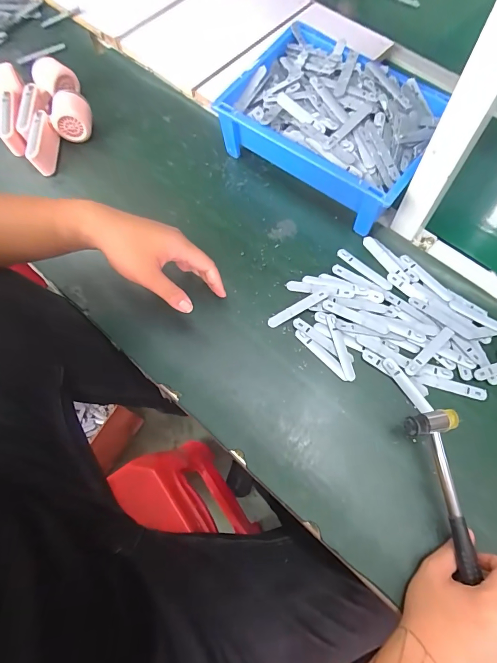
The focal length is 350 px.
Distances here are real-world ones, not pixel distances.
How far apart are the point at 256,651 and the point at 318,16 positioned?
110.6 cm

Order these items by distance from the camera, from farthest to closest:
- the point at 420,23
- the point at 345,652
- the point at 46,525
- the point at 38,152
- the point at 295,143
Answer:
1. the point at 420,23
2. the point at 38,152
3. the point at 295,143
4. the point at 345,652
5. the point at 46,525

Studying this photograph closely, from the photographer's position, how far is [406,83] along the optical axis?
52.5cm

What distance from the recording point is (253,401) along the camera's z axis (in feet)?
1.481

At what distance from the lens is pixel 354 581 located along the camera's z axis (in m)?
0.437

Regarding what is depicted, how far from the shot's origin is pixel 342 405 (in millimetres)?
443

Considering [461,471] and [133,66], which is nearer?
[461,471]

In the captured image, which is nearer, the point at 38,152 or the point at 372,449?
the point at 372,449

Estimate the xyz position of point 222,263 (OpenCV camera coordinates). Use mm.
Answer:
(-38, -100, 540)

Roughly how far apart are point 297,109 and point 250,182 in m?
0.123

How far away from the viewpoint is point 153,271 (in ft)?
1.373

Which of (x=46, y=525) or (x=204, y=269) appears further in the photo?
(x=204, y=269)

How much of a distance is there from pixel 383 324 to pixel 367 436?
15.5 centimetres

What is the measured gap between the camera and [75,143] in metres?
0.666

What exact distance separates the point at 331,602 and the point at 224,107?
0.716 meters

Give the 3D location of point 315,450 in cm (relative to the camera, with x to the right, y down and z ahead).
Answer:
(8.4, 14.9, 42.2)

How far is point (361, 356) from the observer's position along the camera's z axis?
0.465 metres

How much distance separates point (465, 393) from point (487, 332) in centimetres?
9.3

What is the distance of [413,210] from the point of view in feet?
1.625

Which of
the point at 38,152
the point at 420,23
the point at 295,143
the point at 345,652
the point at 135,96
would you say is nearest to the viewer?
the point at 345,652

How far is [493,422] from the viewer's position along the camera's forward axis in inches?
16.66

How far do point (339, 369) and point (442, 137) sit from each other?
291 mm

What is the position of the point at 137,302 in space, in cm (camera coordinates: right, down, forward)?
(-15.5, -3.9, 50.7)
